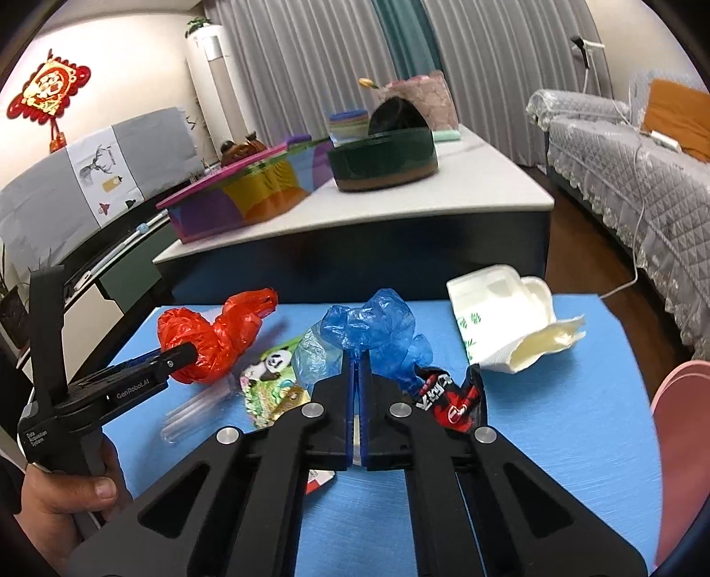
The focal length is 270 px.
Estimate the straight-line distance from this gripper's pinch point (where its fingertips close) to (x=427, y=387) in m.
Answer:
0.060

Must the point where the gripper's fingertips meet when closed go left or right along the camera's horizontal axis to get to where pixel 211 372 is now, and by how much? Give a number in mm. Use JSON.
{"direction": "left", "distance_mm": 130}

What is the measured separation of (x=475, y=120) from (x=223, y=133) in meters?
1.803

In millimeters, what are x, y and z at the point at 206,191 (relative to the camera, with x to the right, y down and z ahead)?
(-198, -134, 309)

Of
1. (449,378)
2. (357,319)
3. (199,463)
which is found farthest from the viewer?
(449,378)

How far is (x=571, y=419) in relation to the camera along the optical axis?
0.131 metres

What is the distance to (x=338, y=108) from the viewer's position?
1720 mm

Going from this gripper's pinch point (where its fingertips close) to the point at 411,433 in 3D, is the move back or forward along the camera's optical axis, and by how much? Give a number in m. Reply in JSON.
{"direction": "back", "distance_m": 0.061}

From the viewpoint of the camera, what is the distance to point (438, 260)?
0.244 meters

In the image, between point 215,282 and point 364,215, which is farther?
point 215,282

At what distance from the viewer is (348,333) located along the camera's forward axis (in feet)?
0.443

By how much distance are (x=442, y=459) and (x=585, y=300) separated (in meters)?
0.265

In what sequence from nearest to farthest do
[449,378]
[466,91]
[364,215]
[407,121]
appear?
[449,378], [364,215], [407,121], [466,91]

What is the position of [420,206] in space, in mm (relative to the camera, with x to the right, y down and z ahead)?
(59, -76, 231)

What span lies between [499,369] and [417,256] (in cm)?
13.3

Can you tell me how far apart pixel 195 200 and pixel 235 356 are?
24.0 centimetres

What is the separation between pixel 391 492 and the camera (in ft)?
0.456

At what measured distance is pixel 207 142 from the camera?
1.597m

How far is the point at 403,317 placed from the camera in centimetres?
14.9

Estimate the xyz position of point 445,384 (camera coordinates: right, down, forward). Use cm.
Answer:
(5.8, 5.9, 16.0)

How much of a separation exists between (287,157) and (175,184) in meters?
1.449

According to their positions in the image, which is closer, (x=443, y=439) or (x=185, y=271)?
(x=443, y=439)

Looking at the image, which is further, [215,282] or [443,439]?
[215,282]

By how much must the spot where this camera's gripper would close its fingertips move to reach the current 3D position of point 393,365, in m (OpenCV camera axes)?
(0.019, 0.002, 0.007)

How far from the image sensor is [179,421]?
209 millimetres

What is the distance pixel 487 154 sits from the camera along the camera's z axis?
0.370 metres

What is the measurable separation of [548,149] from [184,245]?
1697 millimetres
